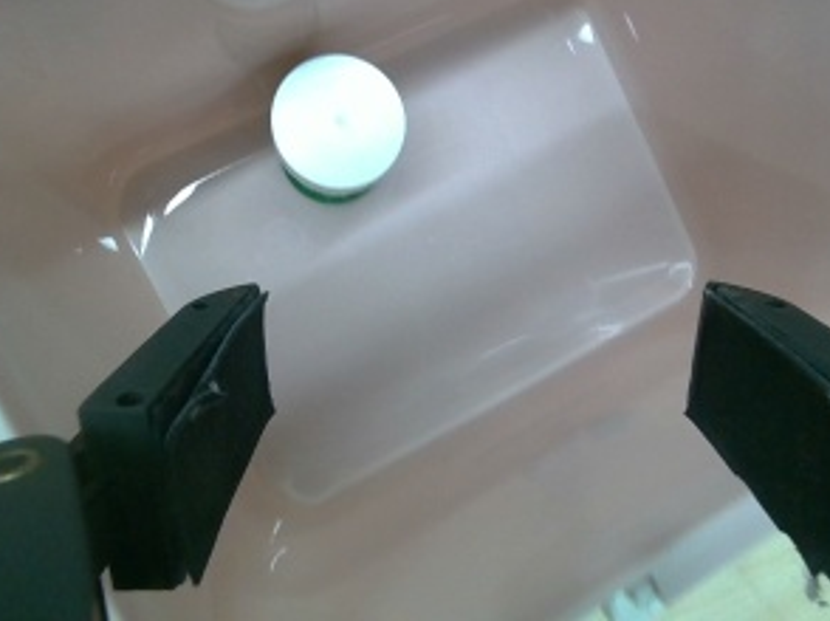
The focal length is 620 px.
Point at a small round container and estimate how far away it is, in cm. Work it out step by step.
Position in the image: (340, 122)
Endpoints: (287, 76), (385, 174)
Size in the image = √((385 - 287)² + (174 - 76)²) = 139 px
Actual size ≈ 4.1 cm
Depth = focal length × actual size / size in the image = 620 × 4.1 / 139 = 18.3 cm
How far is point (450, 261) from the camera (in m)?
0.247
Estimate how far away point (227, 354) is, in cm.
8.3
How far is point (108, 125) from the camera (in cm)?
18.8
